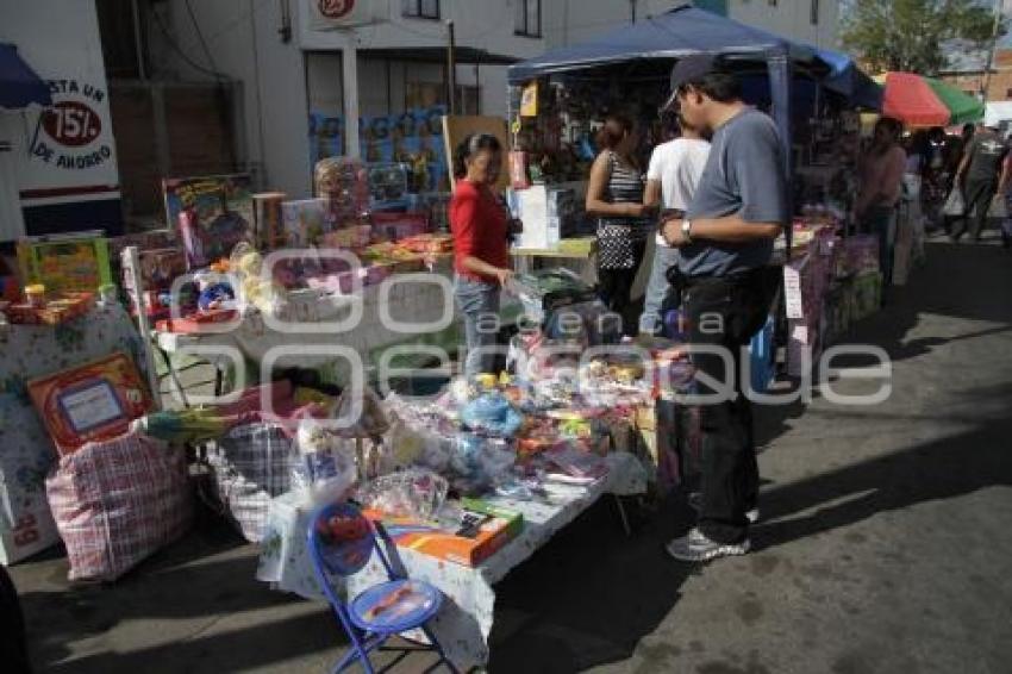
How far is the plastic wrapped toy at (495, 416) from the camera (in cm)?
394.3
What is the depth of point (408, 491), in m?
3.193
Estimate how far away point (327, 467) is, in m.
3.252
